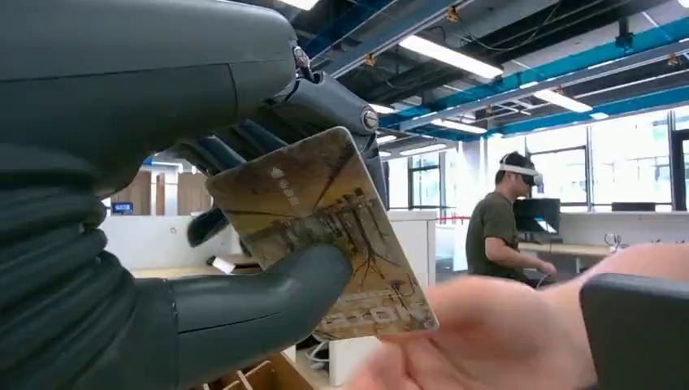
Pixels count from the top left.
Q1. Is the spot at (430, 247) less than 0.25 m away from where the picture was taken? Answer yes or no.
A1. no

